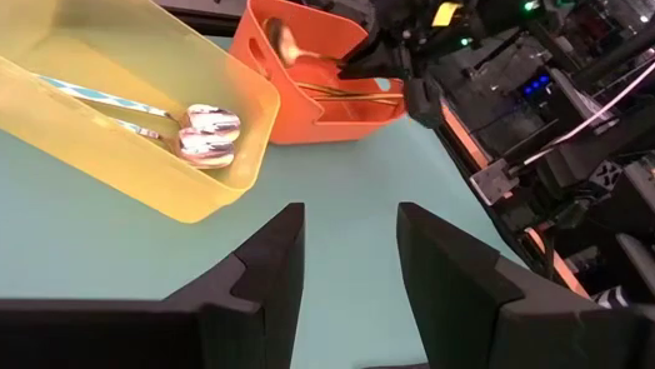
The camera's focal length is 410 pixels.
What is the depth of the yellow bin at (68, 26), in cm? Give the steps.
Actual size ≈ 13.7 cm
Edges: (70, 164), (154, 2)
Size in pixels = √((154 - 70)² + (164 - 2)²) = 182 px
Distance from the camera = focal length × actual size / size in pixels = 410 × 13.7 / 182 = 30.9 cm
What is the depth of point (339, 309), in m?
0.34
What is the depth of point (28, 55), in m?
0.29
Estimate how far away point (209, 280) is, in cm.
6.3
